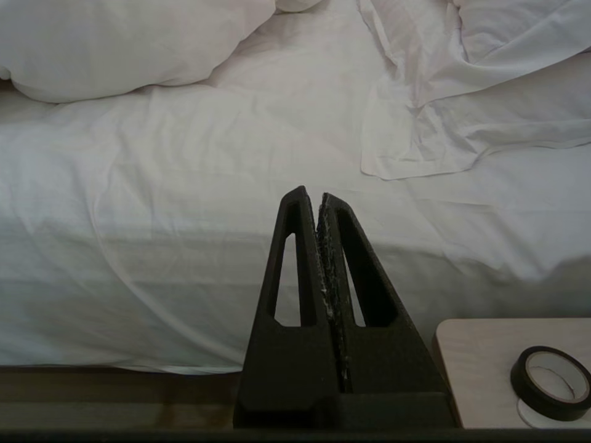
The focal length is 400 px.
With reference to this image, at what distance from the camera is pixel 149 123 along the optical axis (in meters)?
0.501

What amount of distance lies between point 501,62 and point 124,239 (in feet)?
1.421

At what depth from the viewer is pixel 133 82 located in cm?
53.3

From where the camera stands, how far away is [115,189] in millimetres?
422

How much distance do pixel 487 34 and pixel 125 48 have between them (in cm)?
42.9

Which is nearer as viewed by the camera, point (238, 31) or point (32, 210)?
point (32, 210)

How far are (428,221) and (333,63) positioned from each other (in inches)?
13.71

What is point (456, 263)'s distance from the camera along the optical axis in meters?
0.396

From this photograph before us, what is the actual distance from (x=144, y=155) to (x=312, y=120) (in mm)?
207

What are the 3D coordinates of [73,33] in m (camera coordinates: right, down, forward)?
(-0.264, -0.223, 0.462)

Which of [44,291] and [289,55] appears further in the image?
[289,55]

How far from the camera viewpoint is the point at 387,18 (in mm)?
667

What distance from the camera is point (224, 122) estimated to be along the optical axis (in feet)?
1.647

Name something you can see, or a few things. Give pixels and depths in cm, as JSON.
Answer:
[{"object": "black tape roll", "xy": [554, 383], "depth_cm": 32.2}]

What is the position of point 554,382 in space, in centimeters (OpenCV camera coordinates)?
(21.0, 13.1, 32.3)

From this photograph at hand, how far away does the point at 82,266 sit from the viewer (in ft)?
1.350

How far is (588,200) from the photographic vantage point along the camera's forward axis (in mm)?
411

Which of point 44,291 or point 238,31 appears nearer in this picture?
point 44,291
